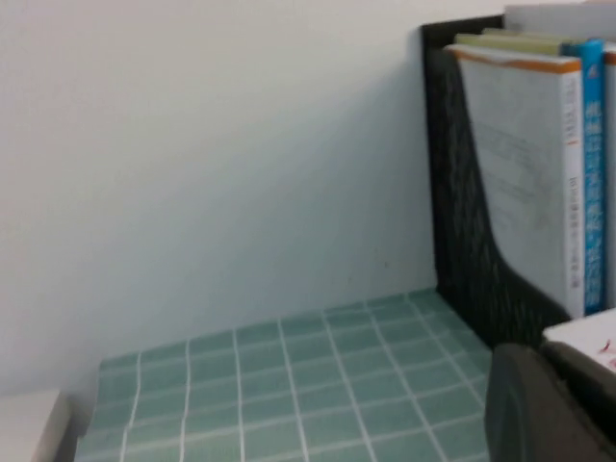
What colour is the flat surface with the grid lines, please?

Green

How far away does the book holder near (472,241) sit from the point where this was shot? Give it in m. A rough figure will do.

About 0.54 meters

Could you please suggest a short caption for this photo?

Books beside a green gridded mat

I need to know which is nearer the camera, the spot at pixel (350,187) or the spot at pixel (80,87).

The spot at pixel (80,87)

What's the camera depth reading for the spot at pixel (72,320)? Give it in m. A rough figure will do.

About 0.59 meters

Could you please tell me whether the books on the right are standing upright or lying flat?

Standing upright

